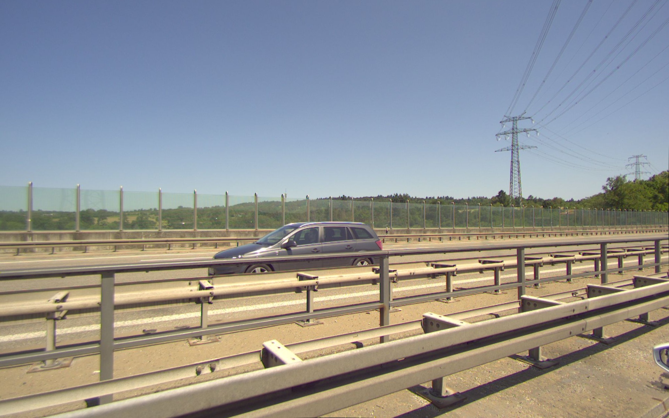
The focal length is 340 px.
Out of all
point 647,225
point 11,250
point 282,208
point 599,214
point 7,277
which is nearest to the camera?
point 7,277

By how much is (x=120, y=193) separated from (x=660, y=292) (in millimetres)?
22785

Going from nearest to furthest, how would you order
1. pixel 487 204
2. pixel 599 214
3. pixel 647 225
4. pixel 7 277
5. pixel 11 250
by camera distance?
pixel 7 277
pixel 11 250
pixel 487 204
pixel 599 214
pixel 647 225

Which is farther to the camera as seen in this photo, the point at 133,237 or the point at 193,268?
the point at 133,237

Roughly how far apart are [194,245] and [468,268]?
59.3 ft

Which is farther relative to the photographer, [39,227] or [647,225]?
[647,225]

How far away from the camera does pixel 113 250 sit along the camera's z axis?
1804 cm

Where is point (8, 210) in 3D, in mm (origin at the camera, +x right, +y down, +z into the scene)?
(-16588, -33, 17332)

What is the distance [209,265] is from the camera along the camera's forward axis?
12148mm

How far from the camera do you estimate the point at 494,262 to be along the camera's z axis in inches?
253

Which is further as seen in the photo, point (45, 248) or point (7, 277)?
point (45, 248)

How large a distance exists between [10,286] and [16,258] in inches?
388

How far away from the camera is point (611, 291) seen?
20.9 feet

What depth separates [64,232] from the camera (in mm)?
18380

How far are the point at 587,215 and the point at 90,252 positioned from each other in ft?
188

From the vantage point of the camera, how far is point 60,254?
16.8 metres

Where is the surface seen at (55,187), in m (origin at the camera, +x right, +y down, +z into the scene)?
(-15.09, -1.24, 18.35)

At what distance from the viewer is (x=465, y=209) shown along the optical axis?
3518 cm

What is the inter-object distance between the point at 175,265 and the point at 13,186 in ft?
40.8

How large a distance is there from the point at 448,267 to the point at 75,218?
2072cm

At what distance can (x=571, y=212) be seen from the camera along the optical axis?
46.6m

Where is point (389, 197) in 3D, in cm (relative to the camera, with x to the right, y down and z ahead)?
(464, -116, 3017)

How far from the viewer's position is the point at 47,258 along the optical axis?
15388mm
